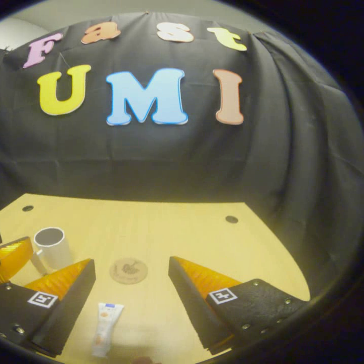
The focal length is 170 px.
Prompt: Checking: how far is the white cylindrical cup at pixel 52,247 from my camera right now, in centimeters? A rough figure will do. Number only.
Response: 22

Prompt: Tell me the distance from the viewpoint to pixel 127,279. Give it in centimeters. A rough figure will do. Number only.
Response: 29

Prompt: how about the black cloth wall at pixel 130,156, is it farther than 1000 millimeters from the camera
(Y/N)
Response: N

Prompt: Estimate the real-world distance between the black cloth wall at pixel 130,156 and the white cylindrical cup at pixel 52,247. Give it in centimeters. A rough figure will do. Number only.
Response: 54

